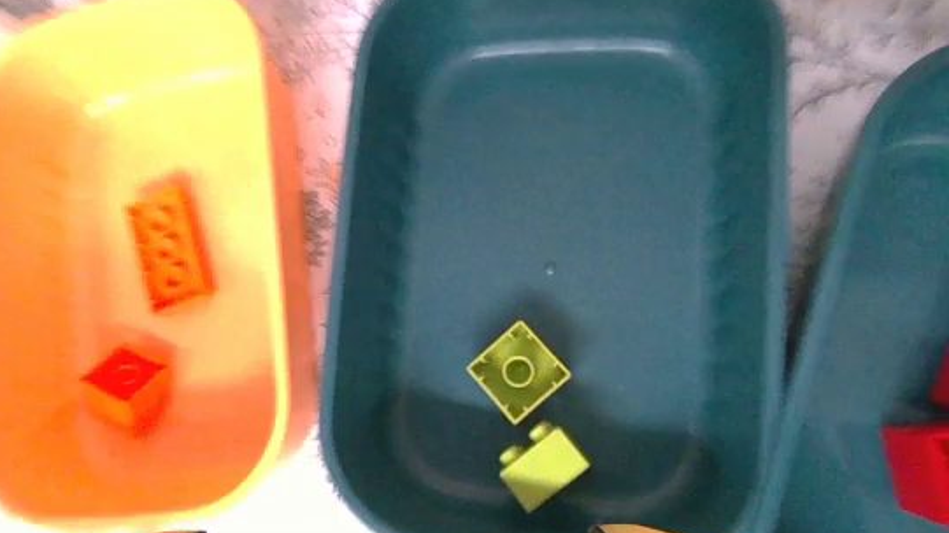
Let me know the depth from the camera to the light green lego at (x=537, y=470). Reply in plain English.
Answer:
The camera depth at the light green lego at (x=537, y=470) is 27.4 cm.
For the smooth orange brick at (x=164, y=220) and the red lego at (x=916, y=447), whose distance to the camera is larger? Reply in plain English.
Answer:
As for the smooth orange brick at (x=164, y=220) and the red lego at (x=916, y=447), the farther away is the smooth orange brick.
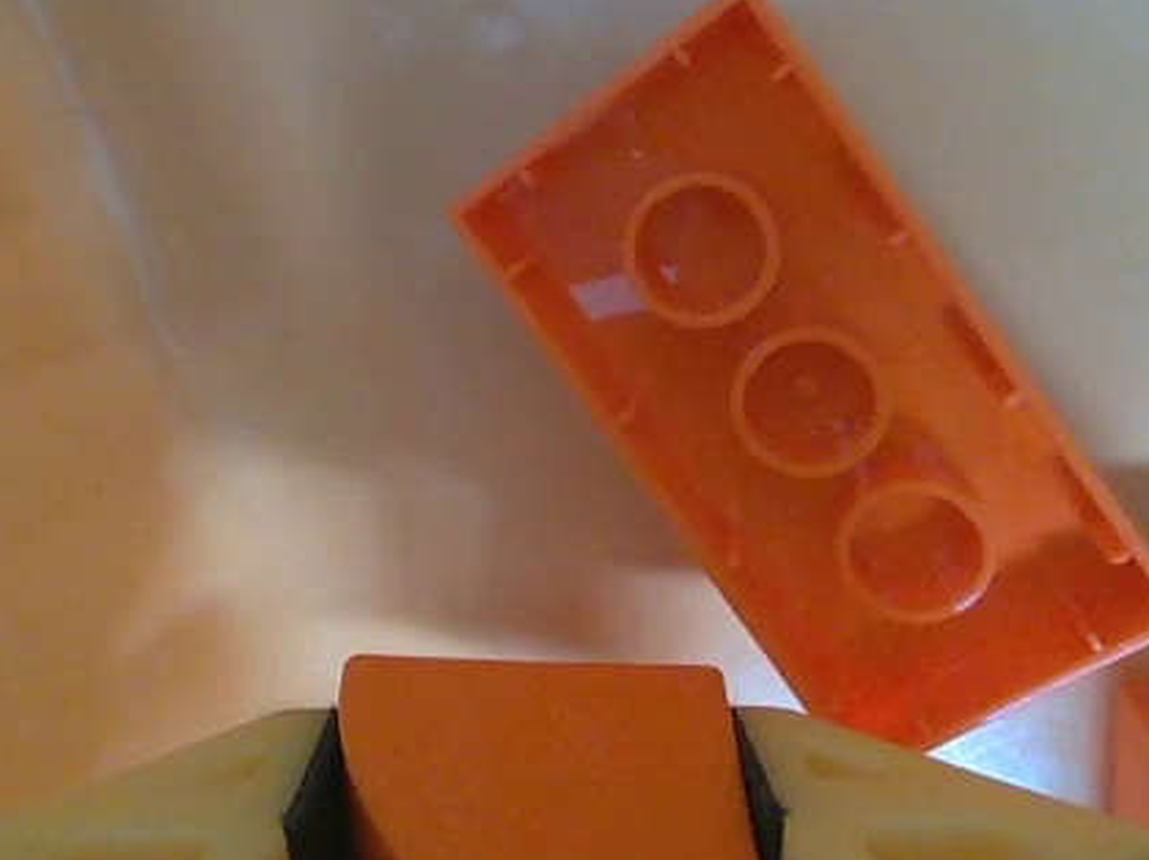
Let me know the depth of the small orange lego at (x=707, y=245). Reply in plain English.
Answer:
The camera depth at the small orange lego at (x=707, y=245) is 8.9 cm.
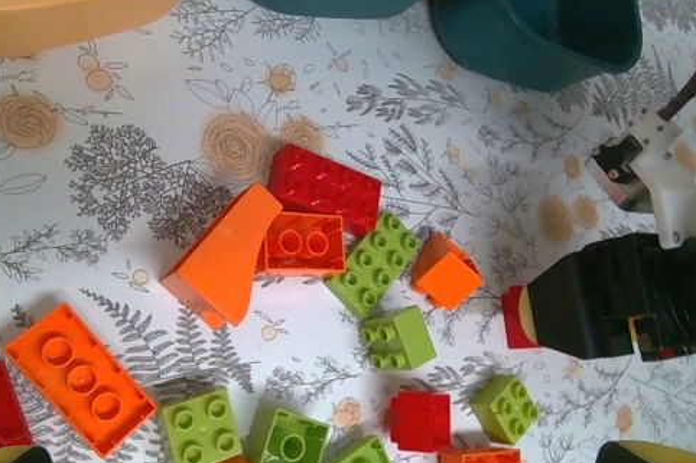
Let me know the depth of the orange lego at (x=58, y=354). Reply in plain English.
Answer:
The camera depth at the orange lego at (x=58, y=354) is 24.3 cm.
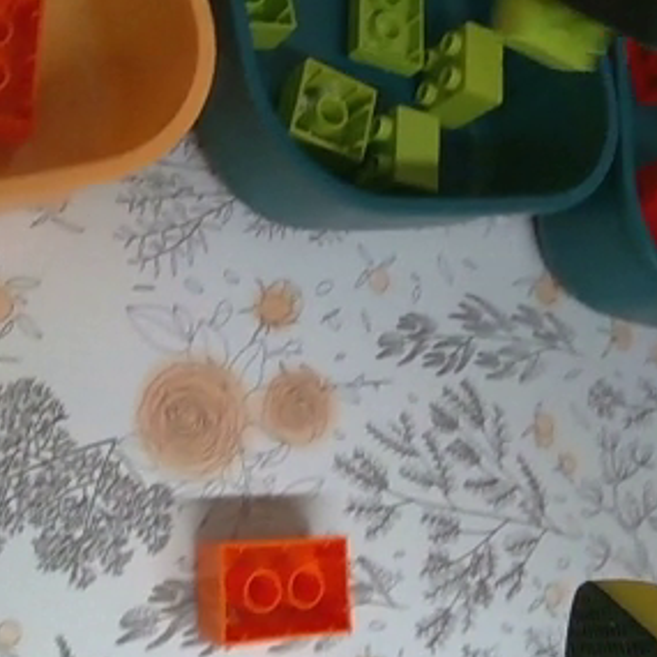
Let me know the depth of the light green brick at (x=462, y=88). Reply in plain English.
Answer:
The camera depth at the light green brick at (x=462, y=88) is 36.1 cm.
